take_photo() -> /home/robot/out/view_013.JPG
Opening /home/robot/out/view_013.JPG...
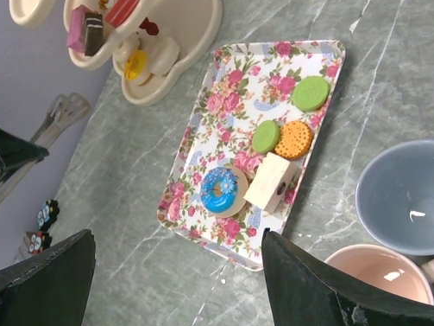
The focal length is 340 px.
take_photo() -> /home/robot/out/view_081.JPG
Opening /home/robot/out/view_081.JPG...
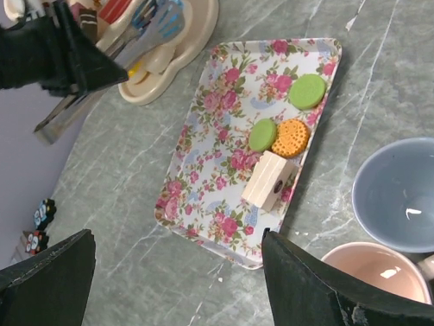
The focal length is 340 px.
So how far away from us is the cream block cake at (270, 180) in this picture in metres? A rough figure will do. 0.40
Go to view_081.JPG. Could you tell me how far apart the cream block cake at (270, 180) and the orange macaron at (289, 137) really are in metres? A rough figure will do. 0.06
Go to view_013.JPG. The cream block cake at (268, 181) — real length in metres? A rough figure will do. 0.06
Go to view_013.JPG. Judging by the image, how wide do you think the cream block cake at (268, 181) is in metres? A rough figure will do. 0.04
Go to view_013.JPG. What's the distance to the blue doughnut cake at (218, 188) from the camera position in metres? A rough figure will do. 0.45
